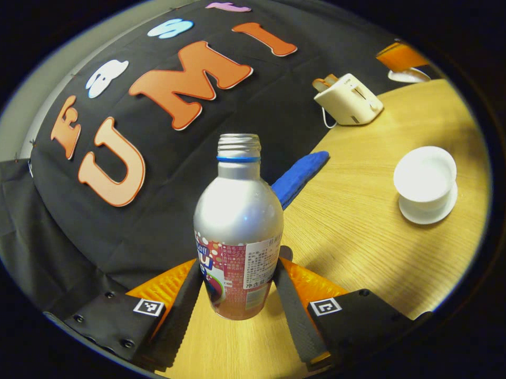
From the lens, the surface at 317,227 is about 28 cm away.
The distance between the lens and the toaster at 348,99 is 37 cm.
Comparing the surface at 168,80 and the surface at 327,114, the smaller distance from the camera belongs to the surface at 168,80.
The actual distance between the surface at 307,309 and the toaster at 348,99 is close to 54 cm.
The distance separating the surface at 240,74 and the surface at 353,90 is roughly 37 cm.
